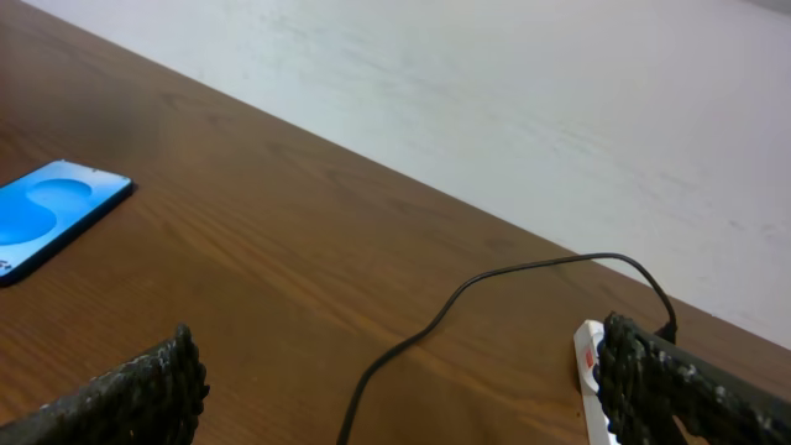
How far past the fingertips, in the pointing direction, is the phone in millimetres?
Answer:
around 236 mm
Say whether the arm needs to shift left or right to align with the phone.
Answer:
left
